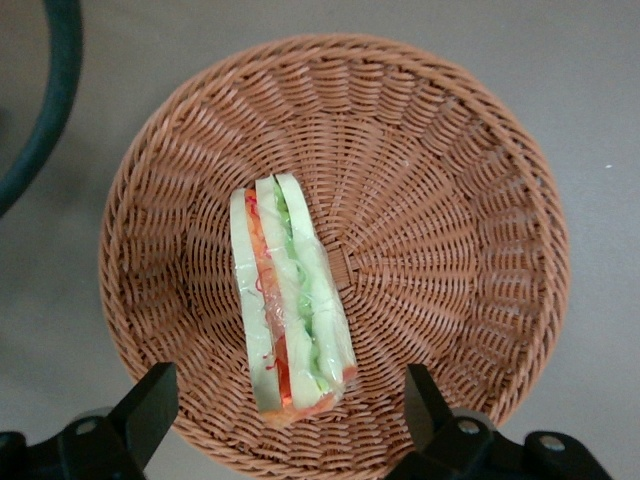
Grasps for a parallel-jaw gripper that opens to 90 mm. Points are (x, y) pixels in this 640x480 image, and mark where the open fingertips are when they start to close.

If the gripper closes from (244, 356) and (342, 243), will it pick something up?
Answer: No

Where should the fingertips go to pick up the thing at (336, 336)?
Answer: [[219, 318], [367, 284]]

